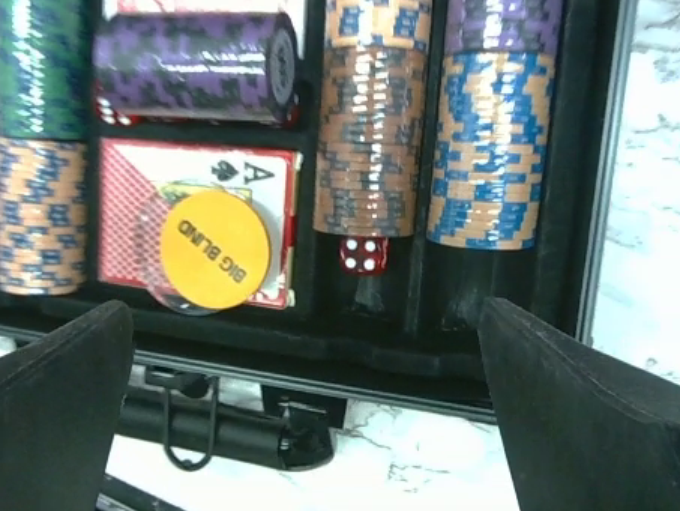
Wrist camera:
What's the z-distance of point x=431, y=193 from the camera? Estimated at 219 millimeters.
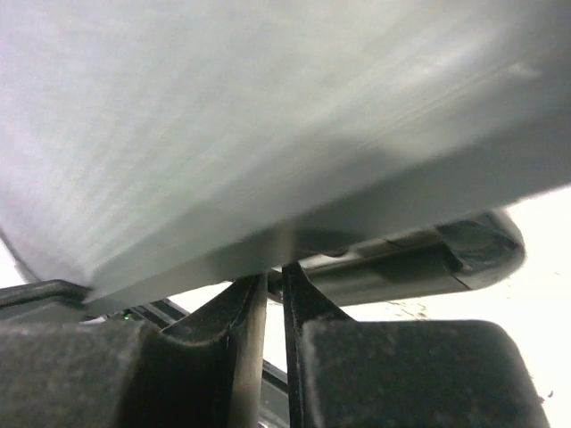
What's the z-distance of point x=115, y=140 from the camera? Estimated at 78 millimeters.
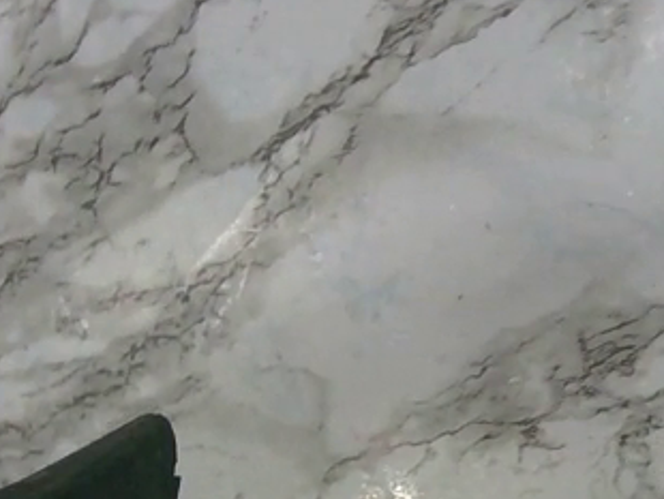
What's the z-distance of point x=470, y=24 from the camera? Estimated at 257 millimeters.
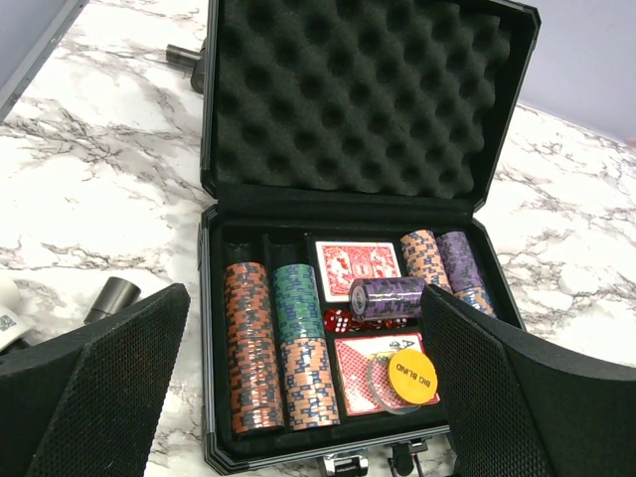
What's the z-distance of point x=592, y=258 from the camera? Estimated at 581 millimeters.
